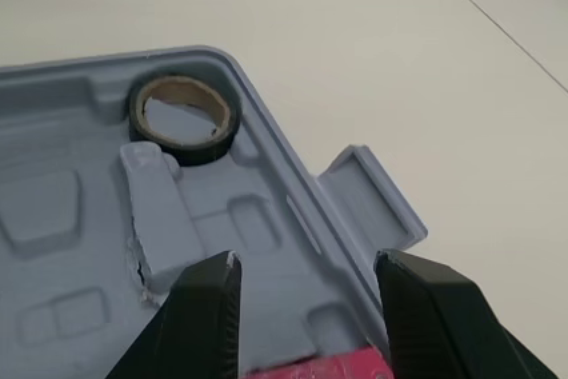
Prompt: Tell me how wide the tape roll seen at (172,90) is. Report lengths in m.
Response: 0.042 m

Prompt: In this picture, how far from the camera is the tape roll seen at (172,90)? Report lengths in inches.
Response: 8.1 in

